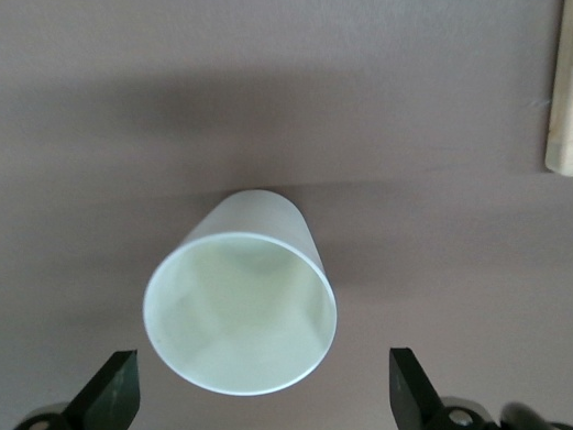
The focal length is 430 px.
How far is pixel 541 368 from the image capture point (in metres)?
0.271

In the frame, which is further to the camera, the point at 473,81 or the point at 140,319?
the point at 140,319

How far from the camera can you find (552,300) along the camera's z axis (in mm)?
252

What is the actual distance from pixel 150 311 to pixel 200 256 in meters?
0.051

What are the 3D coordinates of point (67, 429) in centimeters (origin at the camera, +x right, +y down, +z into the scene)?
(-5.4, 5.2, 10.6)

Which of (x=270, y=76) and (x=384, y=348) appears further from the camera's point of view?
(x=384, y=348)

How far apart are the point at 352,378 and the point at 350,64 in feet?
0.631

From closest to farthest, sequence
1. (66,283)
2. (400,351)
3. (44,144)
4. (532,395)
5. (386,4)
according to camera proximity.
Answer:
(400,351)
(386,4)
(44,144)
(66,283)
(532,395)

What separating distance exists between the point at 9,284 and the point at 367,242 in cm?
21.1

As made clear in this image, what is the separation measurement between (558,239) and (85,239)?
26.7cm

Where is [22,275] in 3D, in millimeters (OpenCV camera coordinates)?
(-155, 35, 250)

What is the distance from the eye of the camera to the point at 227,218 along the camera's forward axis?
0.589 ft

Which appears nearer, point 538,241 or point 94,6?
point 94,6

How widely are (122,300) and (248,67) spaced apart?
15.5 centimetres

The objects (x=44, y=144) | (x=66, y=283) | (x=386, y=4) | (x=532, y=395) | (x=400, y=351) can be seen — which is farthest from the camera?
(x=532, y=395)

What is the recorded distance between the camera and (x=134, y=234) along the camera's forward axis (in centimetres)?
24.0

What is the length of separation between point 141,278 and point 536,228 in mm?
227

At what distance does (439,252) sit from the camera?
24.1cm

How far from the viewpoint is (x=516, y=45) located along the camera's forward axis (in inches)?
7.87

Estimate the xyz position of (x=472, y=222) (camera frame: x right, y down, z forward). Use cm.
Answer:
(10.3, 0.4, 23.4)

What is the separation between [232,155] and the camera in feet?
0.730

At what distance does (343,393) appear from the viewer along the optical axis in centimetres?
28.0

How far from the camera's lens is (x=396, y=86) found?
0.208m
